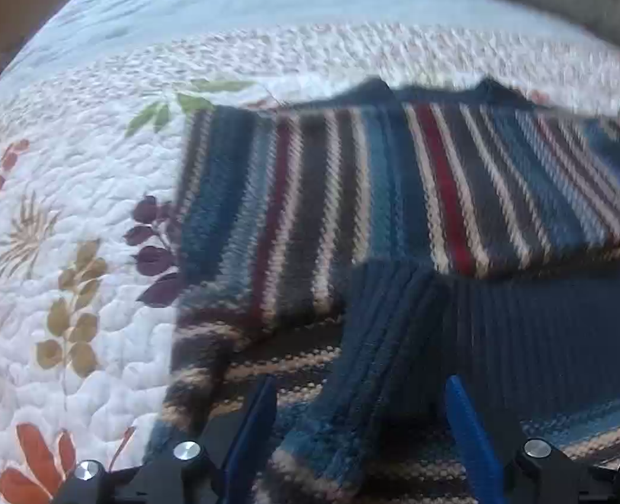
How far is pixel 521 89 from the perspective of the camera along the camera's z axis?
0.352 meters

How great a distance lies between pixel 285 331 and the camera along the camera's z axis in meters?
0.187

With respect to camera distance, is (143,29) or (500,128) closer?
(500,128)

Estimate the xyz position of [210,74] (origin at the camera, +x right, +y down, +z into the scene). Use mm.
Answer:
(-117, -199, 366)

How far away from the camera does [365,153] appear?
0.246m

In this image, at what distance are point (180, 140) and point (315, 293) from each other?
0.196 metres

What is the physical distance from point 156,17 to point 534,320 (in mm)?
715

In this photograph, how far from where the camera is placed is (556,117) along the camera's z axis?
0.925ft

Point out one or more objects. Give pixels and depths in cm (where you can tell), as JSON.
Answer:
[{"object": "small striped knit sweater", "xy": [420, 190], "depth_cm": 22.7}, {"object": "floral quilt", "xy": [35, 267]}, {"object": "sleeve", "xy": [361, 390], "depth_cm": 13.8}]

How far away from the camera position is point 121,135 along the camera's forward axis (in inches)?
11.84

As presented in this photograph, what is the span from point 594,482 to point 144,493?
0.347 ft

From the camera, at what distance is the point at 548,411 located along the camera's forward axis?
0.150m

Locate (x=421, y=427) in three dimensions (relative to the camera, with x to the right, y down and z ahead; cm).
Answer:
(5.2, 8.4, 15.3)

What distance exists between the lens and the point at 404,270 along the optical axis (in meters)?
0.168

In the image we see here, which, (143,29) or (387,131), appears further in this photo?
(143,29)

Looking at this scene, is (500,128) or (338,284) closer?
(338,284)

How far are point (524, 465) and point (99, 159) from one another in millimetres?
354

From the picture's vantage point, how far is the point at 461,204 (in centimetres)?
21.8
